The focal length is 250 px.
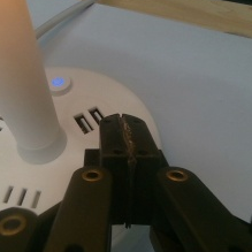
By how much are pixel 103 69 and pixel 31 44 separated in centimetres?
12.6

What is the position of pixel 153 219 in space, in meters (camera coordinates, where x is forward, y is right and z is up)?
(0.082, 0.009, -0.030)

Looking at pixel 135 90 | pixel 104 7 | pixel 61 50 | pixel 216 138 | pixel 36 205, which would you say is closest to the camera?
pixel 36 205

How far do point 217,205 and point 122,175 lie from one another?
0.094ft

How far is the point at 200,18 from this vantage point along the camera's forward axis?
0.282 meters

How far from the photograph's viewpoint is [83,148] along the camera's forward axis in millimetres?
117

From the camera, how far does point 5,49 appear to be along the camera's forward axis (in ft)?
0.212

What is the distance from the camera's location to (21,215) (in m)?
0.058

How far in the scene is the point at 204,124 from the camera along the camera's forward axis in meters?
0.168

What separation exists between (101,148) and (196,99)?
0.116m

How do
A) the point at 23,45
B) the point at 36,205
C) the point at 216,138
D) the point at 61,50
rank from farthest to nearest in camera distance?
the point at 61,50 → the point at 216,138 → the point at 36,205 → the point at 23,45

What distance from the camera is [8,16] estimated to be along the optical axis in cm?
6.0

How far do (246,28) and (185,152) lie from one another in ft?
0.615

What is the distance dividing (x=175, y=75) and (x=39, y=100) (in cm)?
13.2

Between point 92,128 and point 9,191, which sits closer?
point 9,191

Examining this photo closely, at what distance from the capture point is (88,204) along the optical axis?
0.061 meters

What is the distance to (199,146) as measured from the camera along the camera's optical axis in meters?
0.158

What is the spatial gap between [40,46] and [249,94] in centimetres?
16.9

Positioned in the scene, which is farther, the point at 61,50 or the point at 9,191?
the point at 61,50

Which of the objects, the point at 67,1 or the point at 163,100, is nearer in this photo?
the point at 163,100

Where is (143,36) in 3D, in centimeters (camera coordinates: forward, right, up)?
(22.4, 1.5, 8.0)

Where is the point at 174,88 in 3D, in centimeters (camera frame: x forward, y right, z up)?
(18.7, 3.4, 2.8)

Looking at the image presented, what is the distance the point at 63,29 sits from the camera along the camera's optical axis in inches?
8.95
